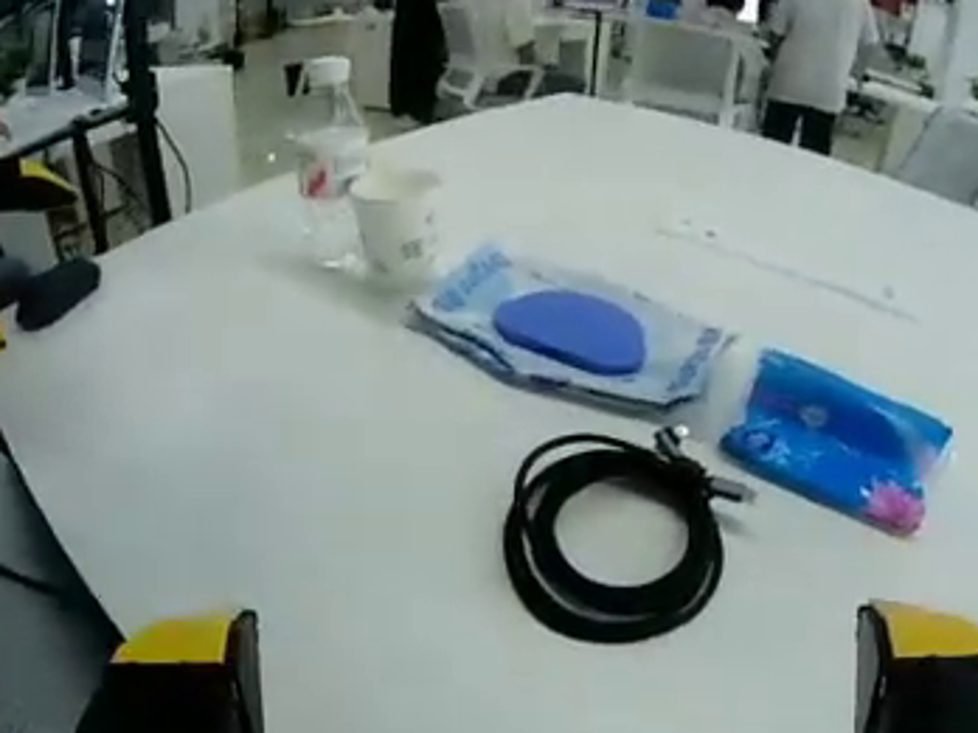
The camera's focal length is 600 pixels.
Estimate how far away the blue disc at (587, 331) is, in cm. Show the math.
True size: about 11.1 cm
Endpoints: (498, 306), (646, 348)
Size in the image = sqrt((646 - 498)^2 + (348 - 306)^2) = 154 px
Distance from the camera = focal length * true size / size in the image = 600 * 11.1 / 154 = 43.2 cm
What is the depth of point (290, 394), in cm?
35.2
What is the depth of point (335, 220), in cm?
46.2
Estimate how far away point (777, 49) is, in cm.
235.5
